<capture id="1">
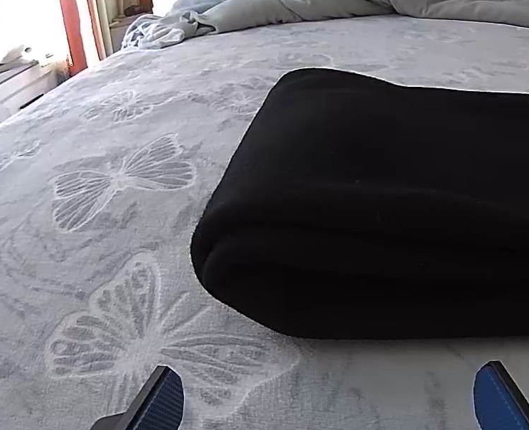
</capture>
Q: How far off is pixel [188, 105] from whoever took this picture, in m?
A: 0.456 m from the camera.
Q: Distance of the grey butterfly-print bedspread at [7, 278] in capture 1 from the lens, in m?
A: It's 0.240 m away.
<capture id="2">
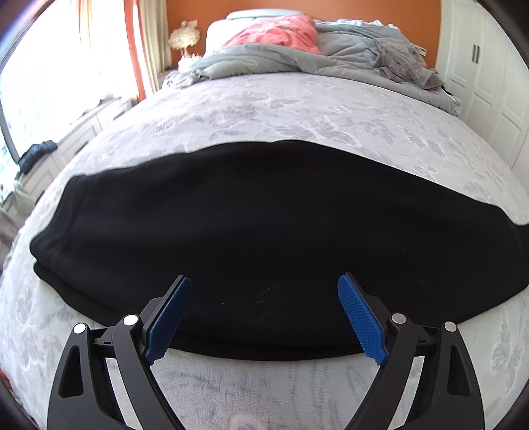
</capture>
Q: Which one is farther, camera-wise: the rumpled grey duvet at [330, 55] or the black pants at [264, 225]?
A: The more distant is the rumpled grey duvet.
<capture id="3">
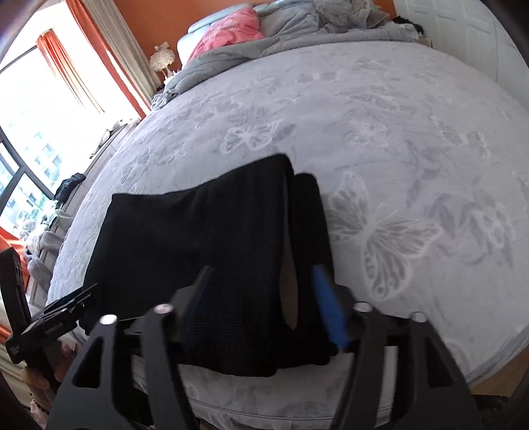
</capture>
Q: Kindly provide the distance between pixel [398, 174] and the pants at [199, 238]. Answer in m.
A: About 0.221 m, straight-line.
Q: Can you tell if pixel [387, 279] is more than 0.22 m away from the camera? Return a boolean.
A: false
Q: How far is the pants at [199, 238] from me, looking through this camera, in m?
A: Somewhere near 0.175 m.
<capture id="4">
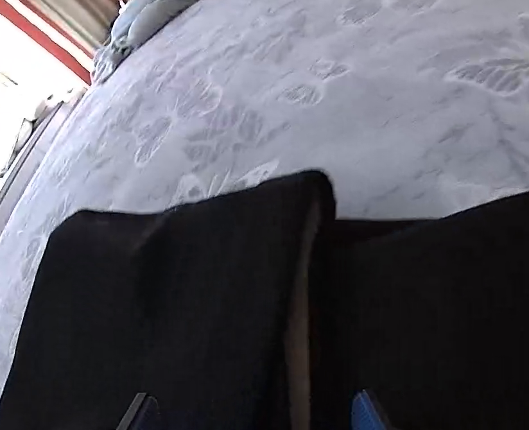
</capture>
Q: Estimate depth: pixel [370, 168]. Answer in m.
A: It's 0.229 m away.
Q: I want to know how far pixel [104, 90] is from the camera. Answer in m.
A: That's 0.866 m.
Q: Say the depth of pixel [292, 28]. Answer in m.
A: Estimated at 0.434 m.
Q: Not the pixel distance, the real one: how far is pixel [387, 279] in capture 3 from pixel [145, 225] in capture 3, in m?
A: approx 0.250 m
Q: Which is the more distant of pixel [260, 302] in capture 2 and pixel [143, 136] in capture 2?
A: That would be pixel [143, 136] in capture 2.
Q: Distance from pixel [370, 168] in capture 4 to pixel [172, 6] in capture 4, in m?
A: ~0.922 m
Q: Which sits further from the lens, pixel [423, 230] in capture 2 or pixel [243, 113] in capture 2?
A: That's pixel [243, 113] in capture 2.
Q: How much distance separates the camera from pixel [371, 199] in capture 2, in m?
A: Somewhere near 0.197 m.
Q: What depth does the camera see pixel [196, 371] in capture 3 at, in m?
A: It's 0.139 m away.
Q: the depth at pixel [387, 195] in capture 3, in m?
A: About 0.182 m.
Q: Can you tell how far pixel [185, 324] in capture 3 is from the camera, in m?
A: 0.068 m or so.
